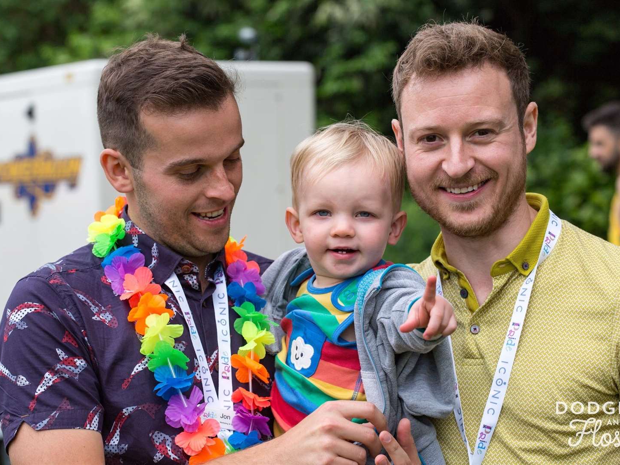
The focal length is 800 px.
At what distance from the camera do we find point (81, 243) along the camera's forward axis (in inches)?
267

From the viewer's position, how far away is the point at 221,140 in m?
2.90

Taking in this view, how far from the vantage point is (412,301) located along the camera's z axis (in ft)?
8.44

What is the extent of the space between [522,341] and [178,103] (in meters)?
1.47

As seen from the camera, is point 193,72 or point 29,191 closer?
point 193,72

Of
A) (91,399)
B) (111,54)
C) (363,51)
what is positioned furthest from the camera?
(363,51)

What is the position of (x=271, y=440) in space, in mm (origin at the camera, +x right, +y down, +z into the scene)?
(-131, 707, 2710)

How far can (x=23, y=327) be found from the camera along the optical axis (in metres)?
2.58

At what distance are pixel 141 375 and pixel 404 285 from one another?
3.10ft

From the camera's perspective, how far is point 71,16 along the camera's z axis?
16.5 metres

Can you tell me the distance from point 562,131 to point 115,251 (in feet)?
34.3

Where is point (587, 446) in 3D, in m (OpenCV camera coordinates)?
(0.91, 0.71, 2.61)

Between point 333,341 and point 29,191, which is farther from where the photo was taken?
point 29,191

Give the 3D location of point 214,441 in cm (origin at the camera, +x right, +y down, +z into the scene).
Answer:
(-33, 73, 277)

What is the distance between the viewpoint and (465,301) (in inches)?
116

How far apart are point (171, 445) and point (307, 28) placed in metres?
10.2

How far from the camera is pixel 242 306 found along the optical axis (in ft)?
9.95

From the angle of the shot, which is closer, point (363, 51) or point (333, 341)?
point (333, 341)

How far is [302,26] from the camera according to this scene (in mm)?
12184

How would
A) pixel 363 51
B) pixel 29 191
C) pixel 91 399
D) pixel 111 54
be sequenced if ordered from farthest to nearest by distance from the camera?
pixel 363 51 → pixel 29 191 → pixel 111 54 → pixel 91 399

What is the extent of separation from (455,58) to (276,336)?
1228 millimetres

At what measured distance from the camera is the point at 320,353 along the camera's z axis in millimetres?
2803

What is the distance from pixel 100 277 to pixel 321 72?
32.6 ft
